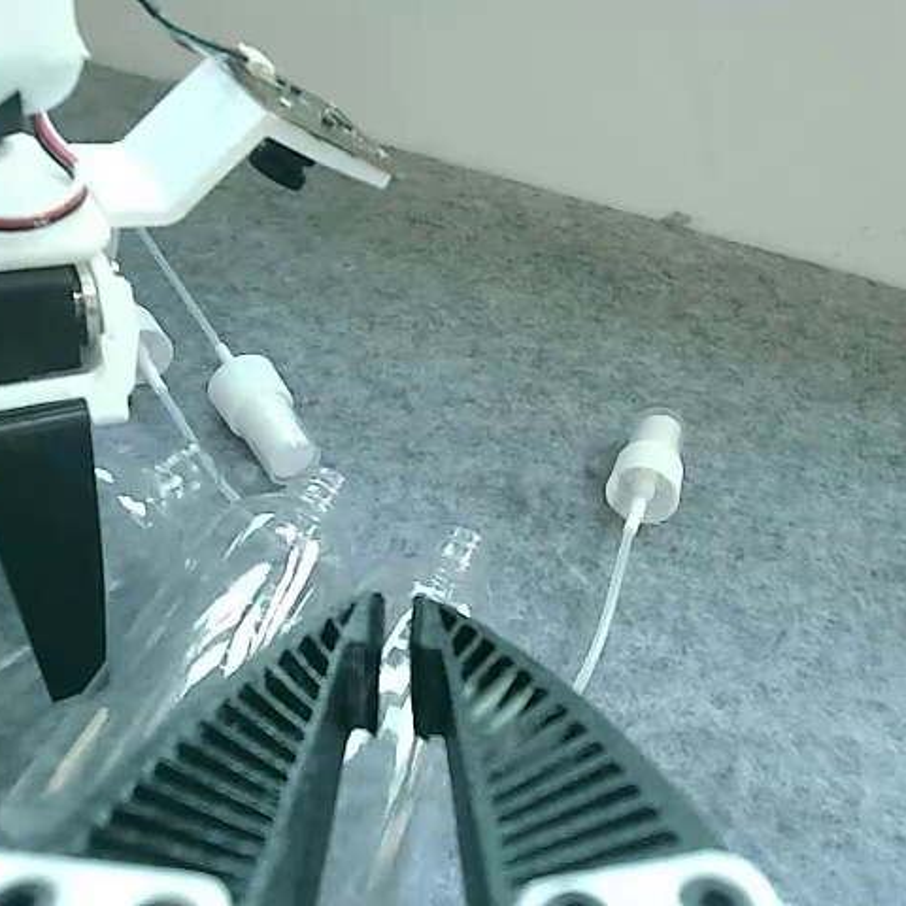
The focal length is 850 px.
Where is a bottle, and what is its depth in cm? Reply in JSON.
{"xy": [268, 565], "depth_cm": 23.9}
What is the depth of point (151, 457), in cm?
26.4
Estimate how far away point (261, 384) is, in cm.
26.6
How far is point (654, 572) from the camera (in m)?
0.262
